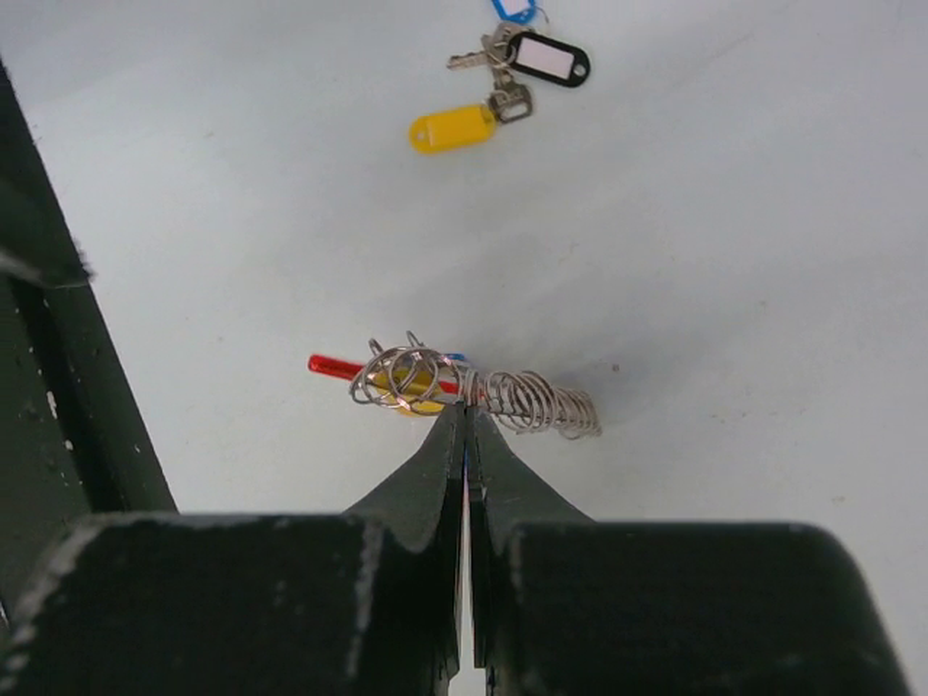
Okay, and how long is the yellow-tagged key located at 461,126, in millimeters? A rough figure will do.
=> 48 millimetres
